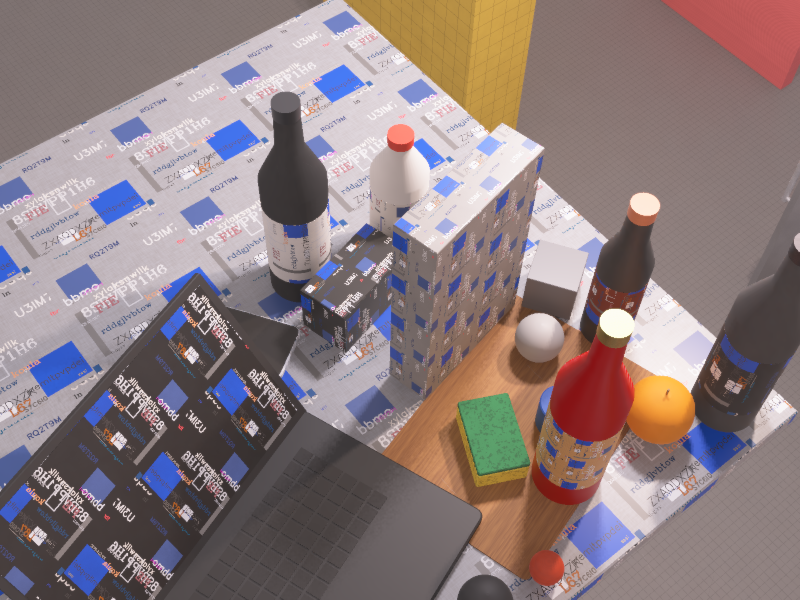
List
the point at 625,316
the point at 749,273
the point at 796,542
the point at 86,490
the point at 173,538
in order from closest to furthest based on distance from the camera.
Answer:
the point at 625,316 < the point at 86,490 < the point at 173,538 < the point at 796,542 < the point at 749,273

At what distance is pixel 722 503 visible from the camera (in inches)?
82.65

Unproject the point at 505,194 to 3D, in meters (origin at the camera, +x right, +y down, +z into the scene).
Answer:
(0.103, -0.103, 1.068)

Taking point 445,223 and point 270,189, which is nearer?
point 445,223

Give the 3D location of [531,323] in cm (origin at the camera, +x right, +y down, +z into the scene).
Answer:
(14.9, 2.7, 123.8)

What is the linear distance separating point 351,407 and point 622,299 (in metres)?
0.326

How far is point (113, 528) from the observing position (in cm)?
104.8

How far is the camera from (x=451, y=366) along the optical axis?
124.8 cm

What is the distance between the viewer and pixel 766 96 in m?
2.714

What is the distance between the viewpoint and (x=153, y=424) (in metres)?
1.075

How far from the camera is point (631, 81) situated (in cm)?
273.4

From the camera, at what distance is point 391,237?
130.1 cm

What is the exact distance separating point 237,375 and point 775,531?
132.7cm

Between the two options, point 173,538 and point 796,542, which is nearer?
point 173,538

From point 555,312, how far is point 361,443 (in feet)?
0.948

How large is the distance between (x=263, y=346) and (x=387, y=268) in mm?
171

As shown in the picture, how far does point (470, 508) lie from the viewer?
3.790 ft
